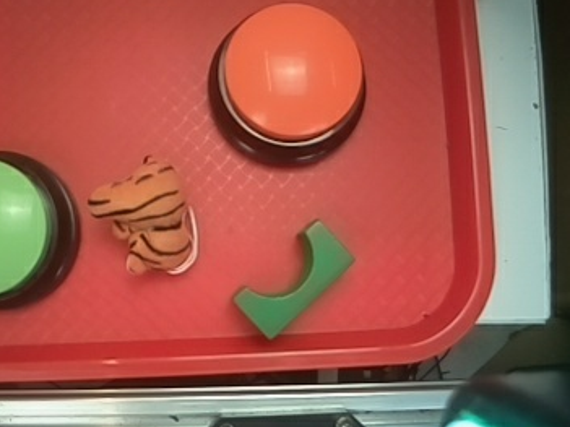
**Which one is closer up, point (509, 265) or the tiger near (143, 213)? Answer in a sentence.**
The tiger near (143, 213) is in front.

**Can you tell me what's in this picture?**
A red tray holds two big domed buttons, one orange and one green, along with a small striped tiger toy and a green block with a curved cutout.

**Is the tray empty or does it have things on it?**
It has several things on it.

